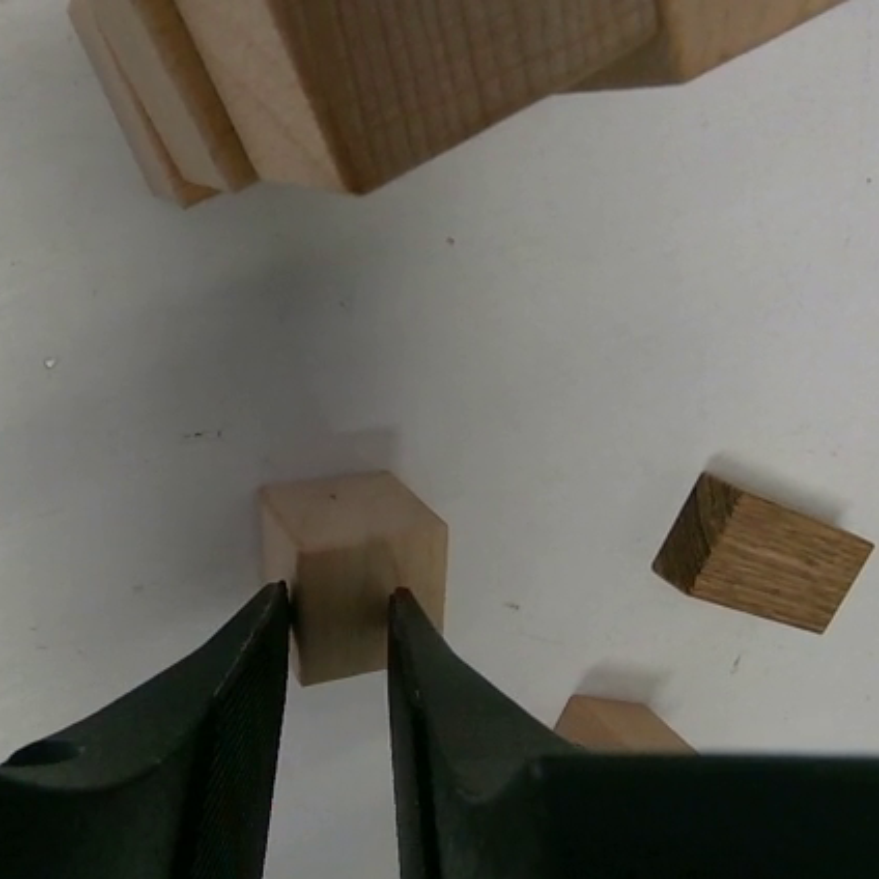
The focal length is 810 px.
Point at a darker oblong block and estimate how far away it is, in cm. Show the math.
Location: (763, 554)
Opposite edges: (739, 610), (785, 504)
Size in pixels = sqrt((785 - 739)^2 + (610 - 504)^2) = 116 px
Physical size ≈ 3.0 cm
Distance = focal length * physical size / size in pixels = 810 * 3.0 / 116 = 20.9 cm
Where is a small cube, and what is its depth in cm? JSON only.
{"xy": [351, 529], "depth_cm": 14.5}
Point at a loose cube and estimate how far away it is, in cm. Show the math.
Location: (616, 726)
Opposite edges: (557, 719), (675, 733)
Size in pixels = sqrt((675 - 557)^2 + (733 - 719)^2) = 119 px
Physical size ≈ 3.3 cm
Distance = focal length * physical size / size in pixels = 810 * 3.3 / 119 = 22.5 cm
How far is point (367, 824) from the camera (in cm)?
21.3
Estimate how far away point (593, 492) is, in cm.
19.8
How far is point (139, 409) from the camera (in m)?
0.151
